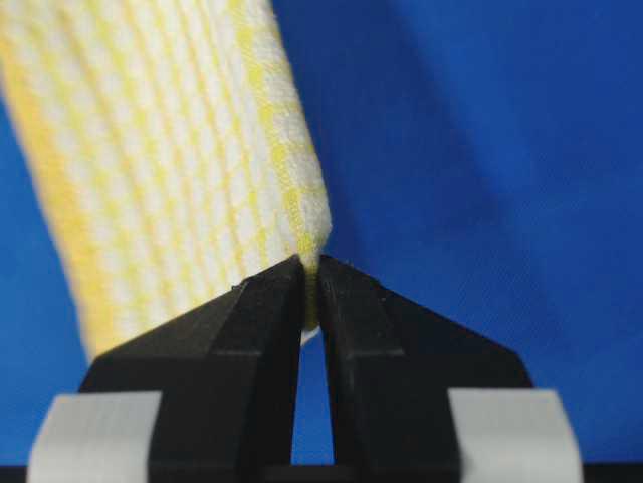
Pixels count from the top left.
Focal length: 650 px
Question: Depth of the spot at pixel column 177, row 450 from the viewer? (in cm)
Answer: 6.7 centimeters.

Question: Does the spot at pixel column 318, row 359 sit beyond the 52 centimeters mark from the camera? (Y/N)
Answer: N.

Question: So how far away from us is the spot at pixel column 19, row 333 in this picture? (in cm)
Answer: 24.9 centimeters.

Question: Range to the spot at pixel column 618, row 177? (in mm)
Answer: 240 millimeters.

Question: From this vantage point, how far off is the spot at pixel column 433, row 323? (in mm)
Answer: 100 millimeters.

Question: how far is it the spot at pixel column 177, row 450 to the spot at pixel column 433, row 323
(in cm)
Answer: 4.7 centimeters.

